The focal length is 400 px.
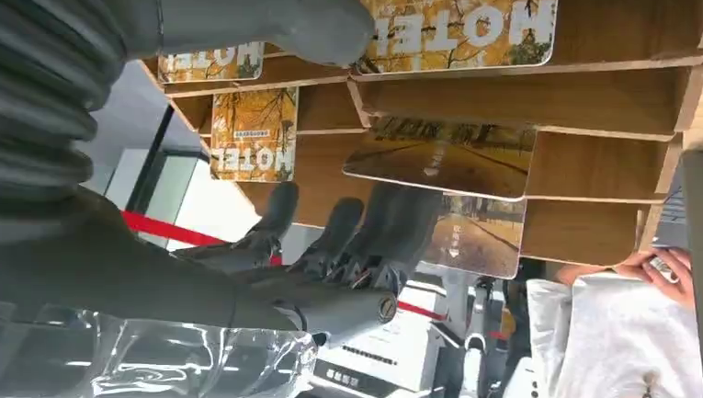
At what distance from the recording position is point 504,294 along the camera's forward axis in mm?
2025

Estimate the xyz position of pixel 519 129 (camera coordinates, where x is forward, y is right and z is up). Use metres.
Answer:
(0.128, 0.055, 0.023)

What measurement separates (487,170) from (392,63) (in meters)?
0.04

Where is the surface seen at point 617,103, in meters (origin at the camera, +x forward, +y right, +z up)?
(0.118, 0.081, 0.029)

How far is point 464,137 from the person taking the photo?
0.423 ft

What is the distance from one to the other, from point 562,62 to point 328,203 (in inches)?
5.30

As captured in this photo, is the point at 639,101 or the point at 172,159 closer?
the point at 639,101

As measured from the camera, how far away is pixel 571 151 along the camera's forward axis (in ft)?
0.48

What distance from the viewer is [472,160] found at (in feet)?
0.39

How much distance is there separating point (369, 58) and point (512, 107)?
0.05 metres

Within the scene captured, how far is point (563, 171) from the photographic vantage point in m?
0.14

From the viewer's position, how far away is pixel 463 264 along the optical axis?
176 mm

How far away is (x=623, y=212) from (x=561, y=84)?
66mm

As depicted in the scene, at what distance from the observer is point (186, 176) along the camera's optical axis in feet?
8.40

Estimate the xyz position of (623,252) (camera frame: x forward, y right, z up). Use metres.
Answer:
(0.151, 0.106, -0.021)

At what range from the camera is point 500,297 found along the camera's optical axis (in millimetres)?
2013

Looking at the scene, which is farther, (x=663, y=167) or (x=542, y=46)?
(x=663, y=167)

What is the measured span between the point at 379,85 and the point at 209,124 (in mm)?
102

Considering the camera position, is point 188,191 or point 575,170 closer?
point 575,170

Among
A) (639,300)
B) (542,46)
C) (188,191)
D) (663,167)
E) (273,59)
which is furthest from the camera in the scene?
(188,191)

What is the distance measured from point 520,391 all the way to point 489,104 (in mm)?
1947

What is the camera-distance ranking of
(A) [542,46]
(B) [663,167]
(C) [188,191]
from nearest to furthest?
(A) [542,46] → (B) [663,167] → (C) [188,191]

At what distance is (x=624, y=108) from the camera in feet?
0.38
